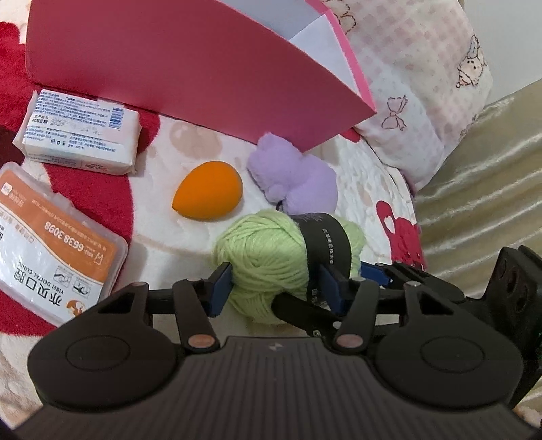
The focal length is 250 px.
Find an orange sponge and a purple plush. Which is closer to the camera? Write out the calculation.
Orange sponge: at (209, 193), depth ≈ 16.0 cm
Purple plush: at (300, 180), depth ≈ 21.9 cm
Comparison: 16.0 < 21.9
Closer to the camera: orange sponge
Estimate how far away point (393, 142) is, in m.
0.428
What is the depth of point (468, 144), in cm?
65.9
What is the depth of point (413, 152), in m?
0.444
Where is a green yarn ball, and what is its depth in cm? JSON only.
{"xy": [264, 248], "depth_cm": 14.7}
